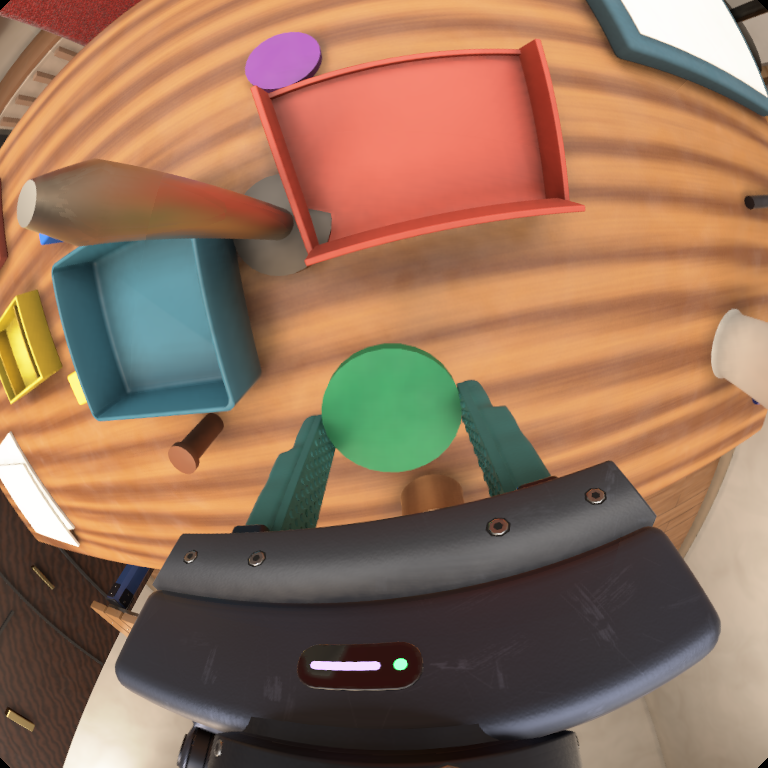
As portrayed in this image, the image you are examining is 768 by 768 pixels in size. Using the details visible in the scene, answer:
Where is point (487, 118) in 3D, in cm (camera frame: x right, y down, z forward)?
(6.4, -16.3, 14.4)

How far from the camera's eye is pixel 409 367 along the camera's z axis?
13.5cm

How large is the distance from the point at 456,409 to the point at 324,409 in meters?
0.059

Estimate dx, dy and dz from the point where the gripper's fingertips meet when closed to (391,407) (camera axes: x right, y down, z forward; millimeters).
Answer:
(-1, -5, -9)

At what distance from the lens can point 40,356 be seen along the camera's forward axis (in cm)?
20.7

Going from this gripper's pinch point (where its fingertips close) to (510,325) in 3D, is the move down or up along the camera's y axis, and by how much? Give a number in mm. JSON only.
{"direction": "up", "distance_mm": 58}

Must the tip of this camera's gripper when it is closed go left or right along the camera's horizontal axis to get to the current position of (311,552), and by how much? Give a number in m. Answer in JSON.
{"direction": "left", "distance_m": 0.019}

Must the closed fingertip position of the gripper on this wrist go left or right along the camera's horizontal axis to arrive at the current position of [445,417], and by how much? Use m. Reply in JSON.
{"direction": "right", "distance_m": 0.023}

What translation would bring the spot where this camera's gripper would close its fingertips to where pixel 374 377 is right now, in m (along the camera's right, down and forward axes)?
(-0.008, -0.018, -0.015)

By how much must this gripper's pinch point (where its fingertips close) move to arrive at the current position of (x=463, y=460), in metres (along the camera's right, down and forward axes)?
(0.064, 0.051, 0.116)

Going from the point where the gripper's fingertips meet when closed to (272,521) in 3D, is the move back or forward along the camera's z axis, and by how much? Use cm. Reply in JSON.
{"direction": "back", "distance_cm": 6.4}

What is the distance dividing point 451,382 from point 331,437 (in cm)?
6.1

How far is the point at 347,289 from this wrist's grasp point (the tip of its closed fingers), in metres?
0.105

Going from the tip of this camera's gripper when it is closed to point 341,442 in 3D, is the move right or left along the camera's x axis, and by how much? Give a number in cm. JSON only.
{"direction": "left", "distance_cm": 2.5}

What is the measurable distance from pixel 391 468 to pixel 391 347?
0.061 meters

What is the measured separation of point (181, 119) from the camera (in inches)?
6.11

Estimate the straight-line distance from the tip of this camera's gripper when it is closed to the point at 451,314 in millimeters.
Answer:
102

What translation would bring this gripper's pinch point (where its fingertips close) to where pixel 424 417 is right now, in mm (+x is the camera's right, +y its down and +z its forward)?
(14, 0, -8)

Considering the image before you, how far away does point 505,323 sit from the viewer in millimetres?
220

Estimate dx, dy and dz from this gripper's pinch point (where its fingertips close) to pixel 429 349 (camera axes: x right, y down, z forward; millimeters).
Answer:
(28, -40, 77)
